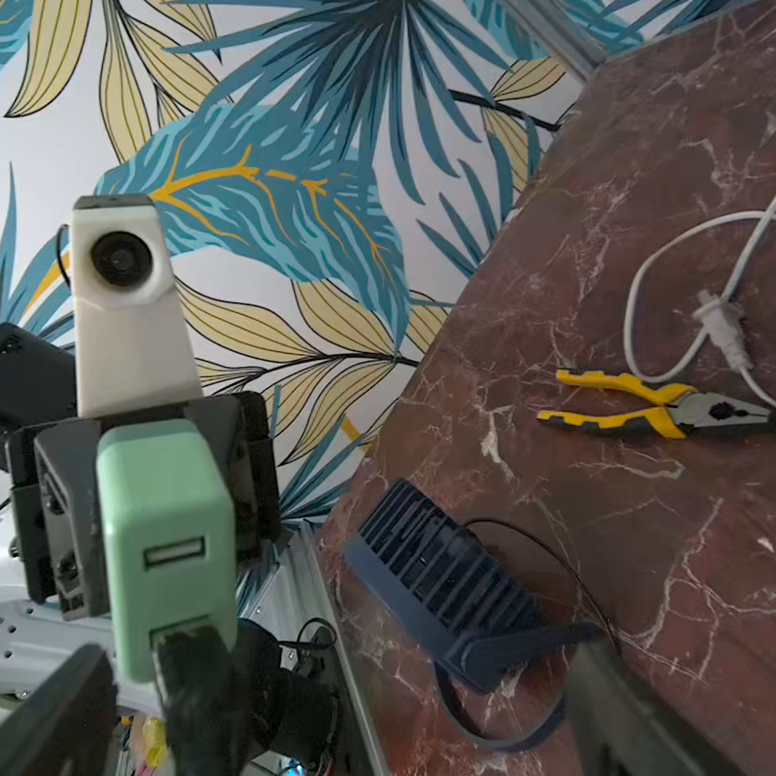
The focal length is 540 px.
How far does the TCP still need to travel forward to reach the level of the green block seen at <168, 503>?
2.3 cm
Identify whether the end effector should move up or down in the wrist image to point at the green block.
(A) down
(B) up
B
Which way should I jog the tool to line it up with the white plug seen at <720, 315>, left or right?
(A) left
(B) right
B
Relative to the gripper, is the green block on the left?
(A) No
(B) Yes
B
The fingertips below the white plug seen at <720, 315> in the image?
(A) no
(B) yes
B
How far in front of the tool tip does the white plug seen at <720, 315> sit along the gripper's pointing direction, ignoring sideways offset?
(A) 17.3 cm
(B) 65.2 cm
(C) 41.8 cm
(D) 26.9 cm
D
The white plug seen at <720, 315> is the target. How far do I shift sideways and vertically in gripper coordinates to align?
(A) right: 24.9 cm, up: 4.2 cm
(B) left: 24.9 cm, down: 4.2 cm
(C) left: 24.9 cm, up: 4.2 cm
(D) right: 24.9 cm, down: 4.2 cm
D
